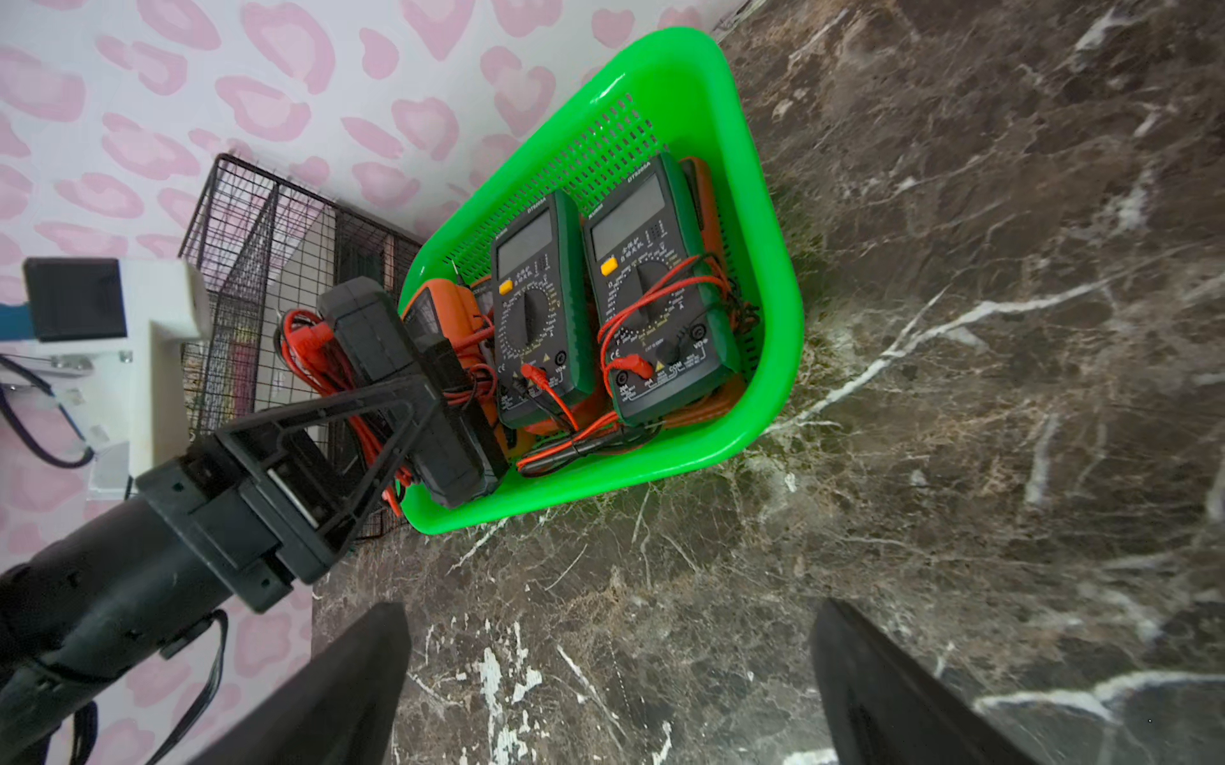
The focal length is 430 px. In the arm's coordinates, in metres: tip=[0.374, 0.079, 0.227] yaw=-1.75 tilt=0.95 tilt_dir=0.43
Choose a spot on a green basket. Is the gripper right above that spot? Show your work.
Green basket: pixel (661, 99)
Where the gripper would land: (837, 555)
Offset right in the picture: about -0.060 m
Offset up in the picture: about 0.287 m
Picture right, in the arm's axes = (cos(yaw), sin(yaw)) = (cos(-1.75), sin(-1.75)) = (-0.178, -0.984)
Picture up, in the arm's axes = (-sin(yaw), cos(yaw)) = (0.984, -0.178)
Move = offset right * picture right + offset up * picture up = -0.060 * (-0.178, -0.984) + 0.287 * (0.984, -0.178) = (0.293, 0.008) m
Goal = tip + move = (0.374, 0.079) + (0.293, 0.008) = (0.667, 0.087) m
Distance to move = sqrt(0.293^2 + 0.008^2) = 0.293 m
Lined up (within 0.02 m)? 0.293 >= 0.02, so no
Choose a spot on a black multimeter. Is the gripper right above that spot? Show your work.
Black multimeter: pixel (542, 322)
Where the gripper would land: (837, 555)
Offset right in the picture: about -0.152 m
Offset up in the picture: about 0.145 m
Picture right, in the arm's axes = (cos(yaw), sin(yaw)) = (cos(-1.75), sin(-1.75)) = (-0.178, -0.984)
Picture up, in the arm's axes = (-sin(yaw), cos(yaw)) = (0.984, -0.178)
Move = offset right * picture right + offset up * picture up = -0.152 * (-0.178, -0.984) + 0.145 * (0.984, -0.178) = (0.170, 0.124) m
Goal = tip + move = (0.374, 0.079) + (0.170, 0.124) = (0.544, 0.203) m
Distance to move = sqrt(0.170^2 + 0.124^2) = 0.210 m
Lined up (within 0.02 m)? 0.210 >= 0.02, so no
